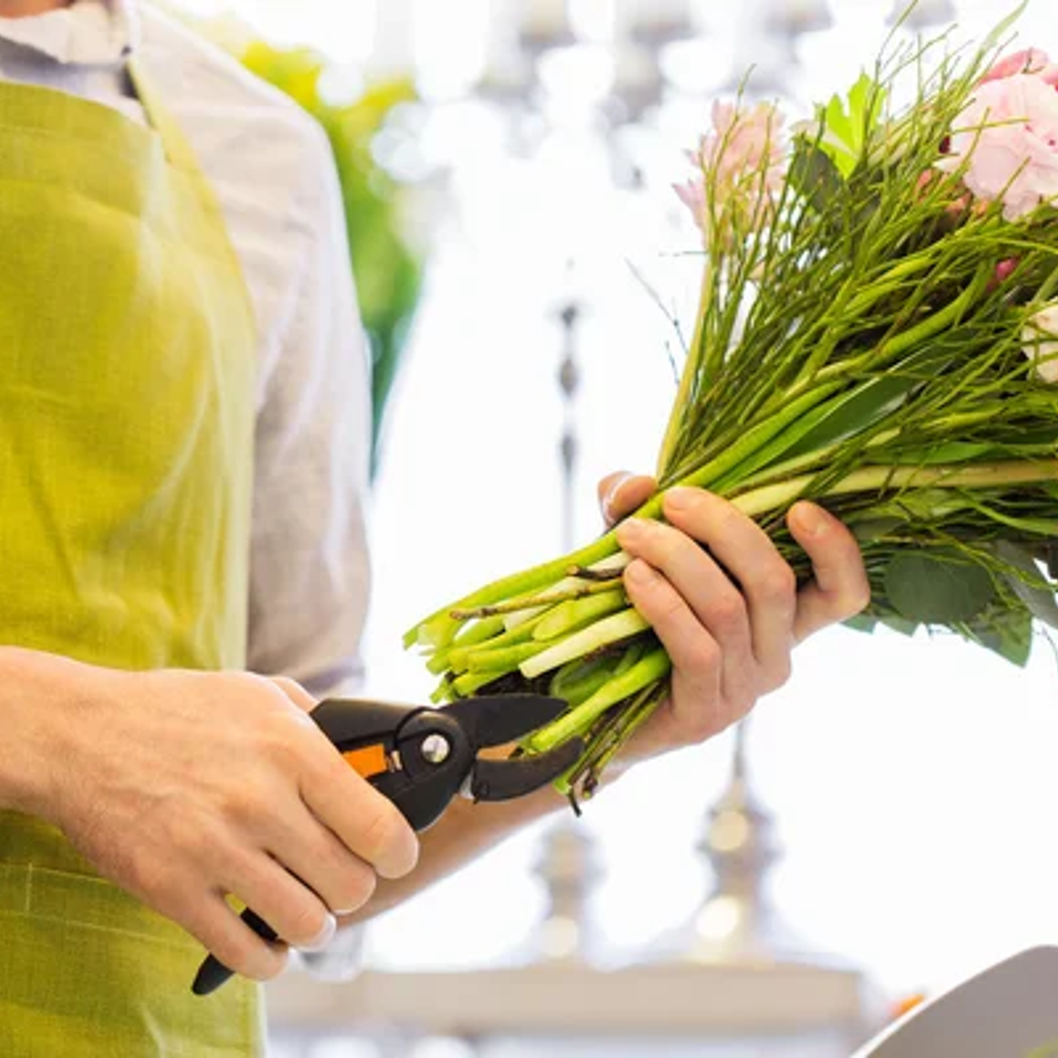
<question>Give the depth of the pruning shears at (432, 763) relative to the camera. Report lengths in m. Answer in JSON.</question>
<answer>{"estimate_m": 1.206}</answer>
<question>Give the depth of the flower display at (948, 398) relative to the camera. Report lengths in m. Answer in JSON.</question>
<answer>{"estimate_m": 1.242}</answer>
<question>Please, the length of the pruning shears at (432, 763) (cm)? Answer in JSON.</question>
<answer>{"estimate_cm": 18.9}</answer>
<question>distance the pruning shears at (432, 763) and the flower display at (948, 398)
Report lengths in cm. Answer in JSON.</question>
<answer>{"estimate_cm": 26.1}</answer>
